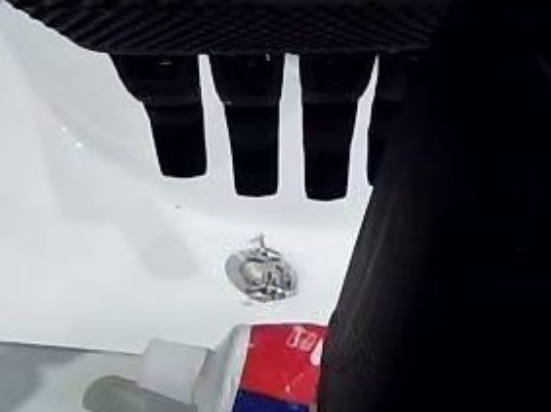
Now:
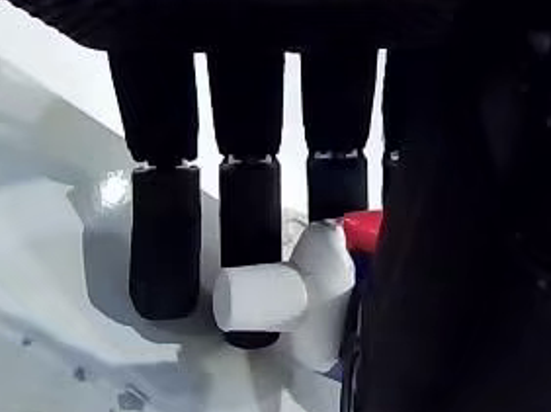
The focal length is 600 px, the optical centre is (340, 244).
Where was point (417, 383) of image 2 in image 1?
on the gripper
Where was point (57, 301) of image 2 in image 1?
out of view
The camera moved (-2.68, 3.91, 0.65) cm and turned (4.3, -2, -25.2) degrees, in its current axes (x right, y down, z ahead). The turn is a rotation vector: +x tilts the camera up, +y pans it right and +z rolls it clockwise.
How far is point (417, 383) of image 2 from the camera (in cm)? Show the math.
Same point in image 1: it moves with the camera, so can't triangulate
Depth ~ 6.4 cm
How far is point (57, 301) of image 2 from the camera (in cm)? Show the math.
Same point in image 1: out of view, so can't triangulate
Depth ~ 14.1 cm
